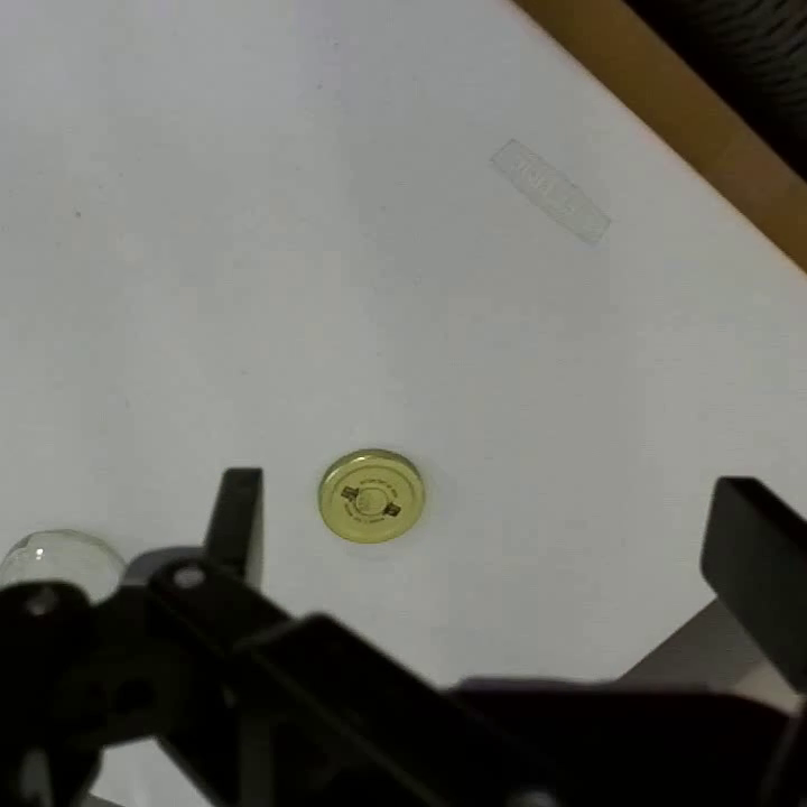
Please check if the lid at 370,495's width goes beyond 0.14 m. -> no
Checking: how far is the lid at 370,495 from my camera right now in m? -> ~0.523 m
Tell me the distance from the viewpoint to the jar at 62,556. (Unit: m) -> ~0.515 m
